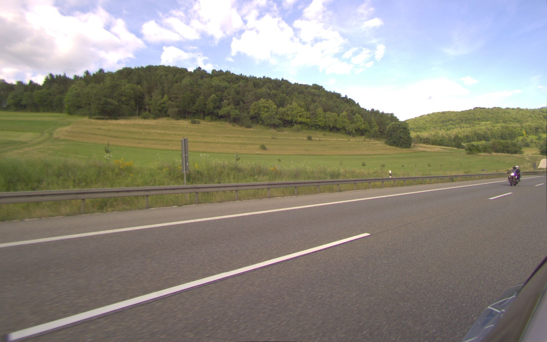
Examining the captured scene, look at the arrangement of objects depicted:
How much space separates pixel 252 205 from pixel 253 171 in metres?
9.64

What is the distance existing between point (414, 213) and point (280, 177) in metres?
13.0

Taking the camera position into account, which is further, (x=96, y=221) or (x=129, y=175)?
(x=129, y=175)

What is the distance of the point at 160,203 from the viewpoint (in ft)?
36.3

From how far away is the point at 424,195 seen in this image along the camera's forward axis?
1503 centimetres

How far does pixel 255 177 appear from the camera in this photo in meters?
19.8

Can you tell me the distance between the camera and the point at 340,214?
912cm

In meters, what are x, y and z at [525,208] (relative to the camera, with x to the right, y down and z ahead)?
(9.55, 1.48, 10.57)

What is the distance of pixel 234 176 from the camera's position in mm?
18938

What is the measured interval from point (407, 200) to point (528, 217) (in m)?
4.55

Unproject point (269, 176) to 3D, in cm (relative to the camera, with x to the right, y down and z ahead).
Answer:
(-1, 63, 2053)

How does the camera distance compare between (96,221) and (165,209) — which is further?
(165,209)

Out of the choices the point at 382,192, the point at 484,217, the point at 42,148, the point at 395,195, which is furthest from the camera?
the point at 42,148

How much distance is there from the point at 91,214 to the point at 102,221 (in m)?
1.37

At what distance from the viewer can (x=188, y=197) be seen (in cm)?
1208

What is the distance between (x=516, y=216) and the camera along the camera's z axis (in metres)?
8.75

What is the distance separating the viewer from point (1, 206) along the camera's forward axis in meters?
7.83

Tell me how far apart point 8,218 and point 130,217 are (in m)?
3.37

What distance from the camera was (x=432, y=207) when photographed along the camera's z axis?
10699 mm

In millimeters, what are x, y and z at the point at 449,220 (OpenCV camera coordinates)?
(5138, 1449, 8087)

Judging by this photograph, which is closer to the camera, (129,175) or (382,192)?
(129,175)

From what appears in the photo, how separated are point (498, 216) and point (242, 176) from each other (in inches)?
547

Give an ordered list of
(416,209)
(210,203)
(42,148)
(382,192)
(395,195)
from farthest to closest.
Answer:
(42,148) → (382,192) → (395,195) → (210,203) → (416,209)
